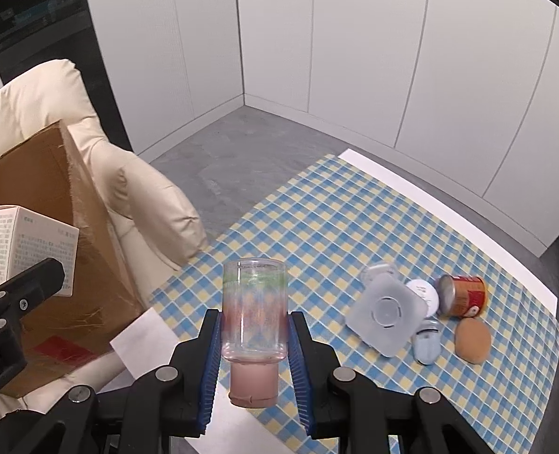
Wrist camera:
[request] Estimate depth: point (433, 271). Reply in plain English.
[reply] It's roughly 38.0 centimeters from the lens.
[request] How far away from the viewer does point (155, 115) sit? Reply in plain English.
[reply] Its depth is about 112.9 centimeters.
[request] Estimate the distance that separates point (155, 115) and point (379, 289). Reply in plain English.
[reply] Approximately 119.2 centimeters.
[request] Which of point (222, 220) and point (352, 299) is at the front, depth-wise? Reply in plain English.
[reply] Point (352, 299).
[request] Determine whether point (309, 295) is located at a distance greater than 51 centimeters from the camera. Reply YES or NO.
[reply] NO
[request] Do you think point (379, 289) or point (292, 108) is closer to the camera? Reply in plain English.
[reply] The closer one is point (379, 289).
